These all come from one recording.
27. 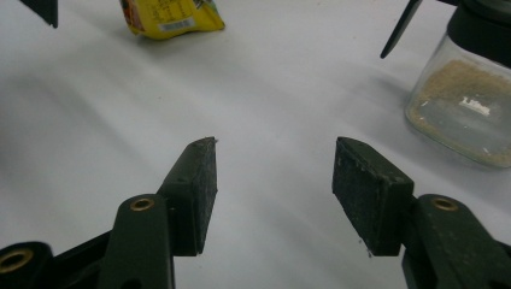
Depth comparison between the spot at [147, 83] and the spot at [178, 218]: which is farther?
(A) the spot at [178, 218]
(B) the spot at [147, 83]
(B)
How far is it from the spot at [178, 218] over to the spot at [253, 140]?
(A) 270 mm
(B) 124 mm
(B)
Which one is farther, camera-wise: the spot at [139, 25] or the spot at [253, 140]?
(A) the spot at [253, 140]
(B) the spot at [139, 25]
(B)
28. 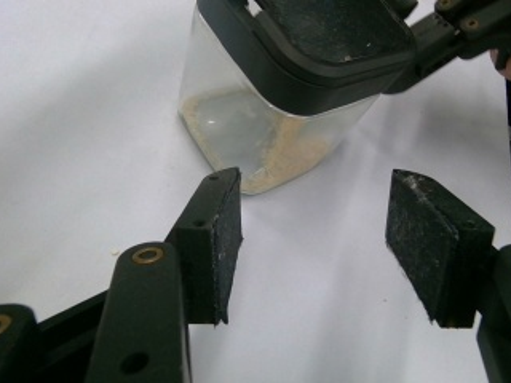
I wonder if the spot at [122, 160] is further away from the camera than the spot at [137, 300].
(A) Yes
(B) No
(A)
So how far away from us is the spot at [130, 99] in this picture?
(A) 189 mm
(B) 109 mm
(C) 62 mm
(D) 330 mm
(A)
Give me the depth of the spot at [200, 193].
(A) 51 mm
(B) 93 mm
(B)
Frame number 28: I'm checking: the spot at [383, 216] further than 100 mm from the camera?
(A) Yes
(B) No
(A)
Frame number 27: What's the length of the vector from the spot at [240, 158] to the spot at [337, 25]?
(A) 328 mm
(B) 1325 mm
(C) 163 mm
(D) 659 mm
(C)
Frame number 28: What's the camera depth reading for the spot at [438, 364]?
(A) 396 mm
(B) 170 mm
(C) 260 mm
(B)
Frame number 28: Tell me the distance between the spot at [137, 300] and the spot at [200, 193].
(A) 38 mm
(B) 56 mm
(A)
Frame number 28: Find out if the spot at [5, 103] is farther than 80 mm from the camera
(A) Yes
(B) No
(A)
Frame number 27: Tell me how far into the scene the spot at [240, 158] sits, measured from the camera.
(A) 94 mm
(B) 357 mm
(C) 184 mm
(C)
